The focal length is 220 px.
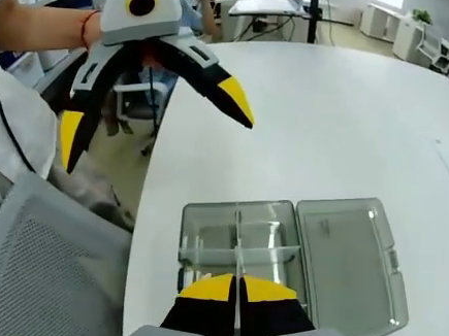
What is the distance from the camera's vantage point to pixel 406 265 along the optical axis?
0.183 metres

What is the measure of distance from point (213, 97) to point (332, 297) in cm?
22.1

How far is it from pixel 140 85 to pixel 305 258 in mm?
935

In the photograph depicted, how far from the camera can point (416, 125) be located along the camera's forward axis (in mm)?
341

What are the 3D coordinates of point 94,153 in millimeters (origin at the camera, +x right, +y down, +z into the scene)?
(-981, -115, 1437)

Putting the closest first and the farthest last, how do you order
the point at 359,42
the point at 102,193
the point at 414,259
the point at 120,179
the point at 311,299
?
the point at 311,299
the point at 414,259
the point at 102,193
the point at 120,179
the point at 359,42

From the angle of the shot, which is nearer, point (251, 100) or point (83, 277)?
point (83, 277)

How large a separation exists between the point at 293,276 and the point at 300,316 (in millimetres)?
145

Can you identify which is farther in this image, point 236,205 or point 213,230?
point 213,230

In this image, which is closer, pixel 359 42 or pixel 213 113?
pixel 213 113

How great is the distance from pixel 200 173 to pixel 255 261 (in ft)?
0.474

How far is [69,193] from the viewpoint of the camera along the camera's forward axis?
0.829 feet

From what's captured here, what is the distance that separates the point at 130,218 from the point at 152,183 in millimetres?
232

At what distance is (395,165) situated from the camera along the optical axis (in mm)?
281

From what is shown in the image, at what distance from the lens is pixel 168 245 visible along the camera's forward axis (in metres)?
0.243

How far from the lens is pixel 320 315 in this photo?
0.504 ft

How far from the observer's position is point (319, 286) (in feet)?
0.562

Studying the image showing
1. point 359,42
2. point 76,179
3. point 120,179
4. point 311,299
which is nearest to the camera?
point 311,299

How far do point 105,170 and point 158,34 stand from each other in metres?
1.359

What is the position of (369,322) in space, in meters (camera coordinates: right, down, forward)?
(0.141, 0.152, 0.139)

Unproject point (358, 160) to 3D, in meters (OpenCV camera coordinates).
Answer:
(0.207, -0.014, 0.296)

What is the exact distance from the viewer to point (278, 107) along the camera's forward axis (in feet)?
1.274

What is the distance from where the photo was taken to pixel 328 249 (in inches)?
7.66
